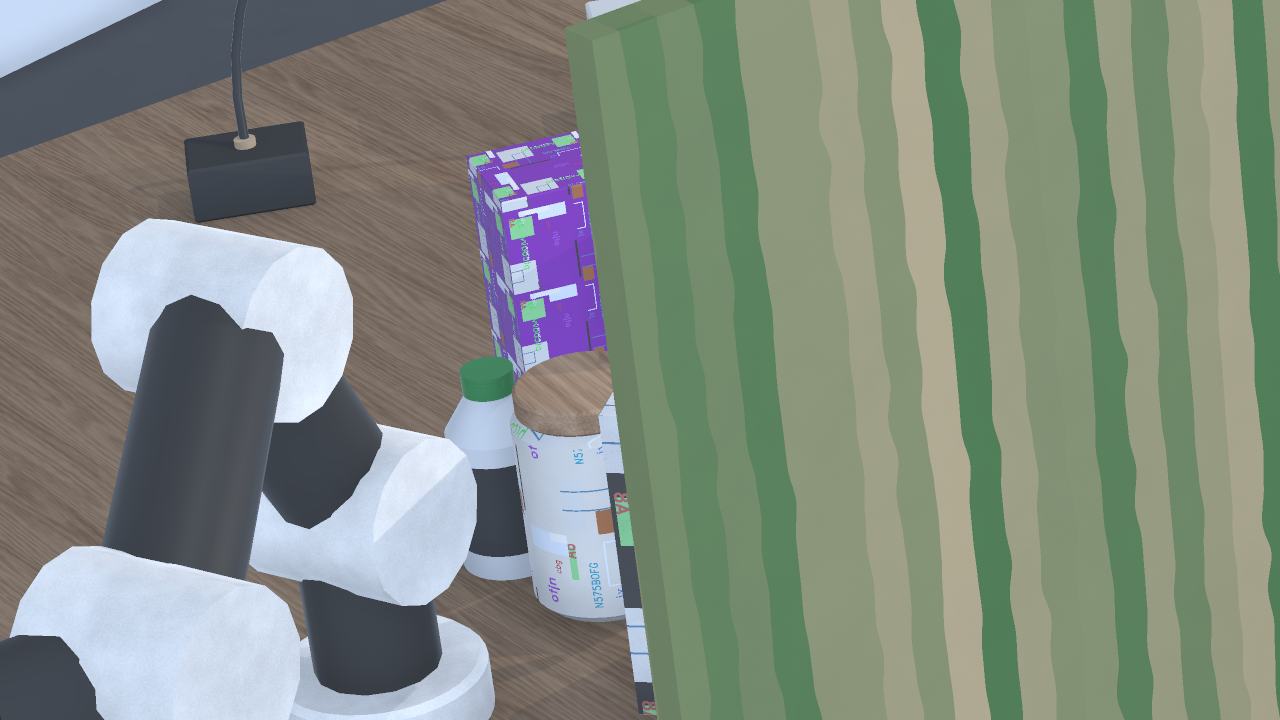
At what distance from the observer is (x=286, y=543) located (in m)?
2.502

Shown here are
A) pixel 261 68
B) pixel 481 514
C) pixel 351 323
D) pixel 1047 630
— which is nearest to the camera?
pixel 1047 630

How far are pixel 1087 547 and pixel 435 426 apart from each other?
83.8 cm

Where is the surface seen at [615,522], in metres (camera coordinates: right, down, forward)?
(-0.013, 0.084, 2.505)

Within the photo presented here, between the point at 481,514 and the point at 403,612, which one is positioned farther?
the point at 481,514

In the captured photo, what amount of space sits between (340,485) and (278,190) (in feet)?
2.498

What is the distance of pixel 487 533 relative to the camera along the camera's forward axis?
2.697 meters

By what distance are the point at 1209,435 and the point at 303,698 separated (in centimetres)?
60.6

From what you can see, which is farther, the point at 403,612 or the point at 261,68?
the point at 261,68

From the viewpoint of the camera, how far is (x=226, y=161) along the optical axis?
3.197 meters

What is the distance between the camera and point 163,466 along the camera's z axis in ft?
7.354

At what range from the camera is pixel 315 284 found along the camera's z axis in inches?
94.15

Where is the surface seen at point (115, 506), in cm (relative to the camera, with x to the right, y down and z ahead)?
(-24.3, 6.8, 224.1)

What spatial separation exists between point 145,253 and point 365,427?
0.155 metres

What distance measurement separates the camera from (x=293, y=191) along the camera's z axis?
3204mm

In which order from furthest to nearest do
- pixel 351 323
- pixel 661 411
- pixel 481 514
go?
pixel 481 514 > pixel 351 323 > pixel 661 411

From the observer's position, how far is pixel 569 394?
261.5 cm

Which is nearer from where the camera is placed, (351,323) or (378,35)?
(351,323)

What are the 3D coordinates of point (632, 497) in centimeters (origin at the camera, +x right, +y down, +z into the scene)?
(-0.3, 5.6, 198.7)

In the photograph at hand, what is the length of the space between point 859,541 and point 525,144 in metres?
0.769

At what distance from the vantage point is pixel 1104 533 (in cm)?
212.2

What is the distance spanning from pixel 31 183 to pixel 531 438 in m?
0.792

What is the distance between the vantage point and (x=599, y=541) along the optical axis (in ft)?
8.606
